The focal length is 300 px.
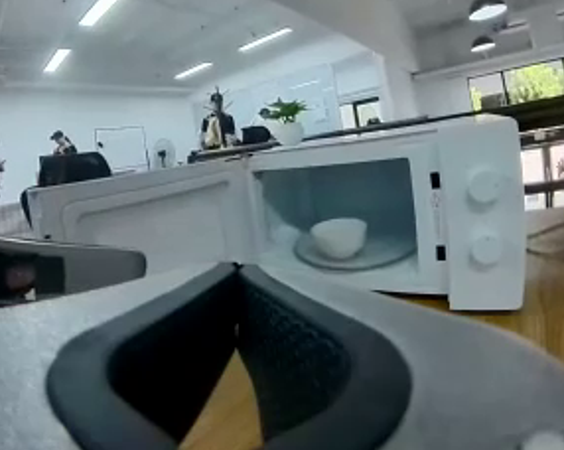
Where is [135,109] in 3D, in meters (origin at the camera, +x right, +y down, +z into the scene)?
(-2.928, -2.158, 5.134)

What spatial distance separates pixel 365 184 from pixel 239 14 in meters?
4.638

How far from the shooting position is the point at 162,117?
5309mm

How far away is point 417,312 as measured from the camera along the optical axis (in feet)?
0.279

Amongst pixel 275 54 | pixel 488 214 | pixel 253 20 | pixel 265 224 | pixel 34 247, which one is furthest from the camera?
pixel 275 54

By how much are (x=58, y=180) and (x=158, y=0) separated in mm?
3625

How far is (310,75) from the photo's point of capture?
194.85 inches

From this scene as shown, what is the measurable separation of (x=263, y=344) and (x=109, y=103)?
6.303 meters

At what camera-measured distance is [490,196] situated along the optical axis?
32.0cm

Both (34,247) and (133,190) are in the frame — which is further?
(133,190)

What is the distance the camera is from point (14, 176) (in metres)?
3.990

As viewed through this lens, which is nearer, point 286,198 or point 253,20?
point 286,198

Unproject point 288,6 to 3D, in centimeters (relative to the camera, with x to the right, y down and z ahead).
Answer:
(10.5, -180.4, 205.5)

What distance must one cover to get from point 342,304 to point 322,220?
2.253ft

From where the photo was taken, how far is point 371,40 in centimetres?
332.4

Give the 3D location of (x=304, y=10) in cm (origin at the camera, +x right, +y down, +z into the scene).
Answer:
(25.7, -187.9, 220.4)

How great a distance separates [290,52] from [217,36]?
142.1cm

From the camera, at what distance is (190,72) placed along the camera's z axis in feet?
16.231

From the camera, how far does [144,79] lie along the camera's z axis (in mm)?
4897

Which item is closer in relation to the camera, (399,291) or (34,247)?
(34,247)

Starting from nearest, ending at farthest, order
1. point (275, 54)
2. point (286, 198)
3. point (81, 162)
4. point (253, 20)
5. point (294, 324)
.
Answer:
point (294, 324) < point (286, 198) < point (81, 162) < point (253, 20) < point (275, 54)

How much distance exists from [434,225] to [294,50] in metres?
5.454

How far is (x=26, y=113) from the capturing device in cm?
399.2
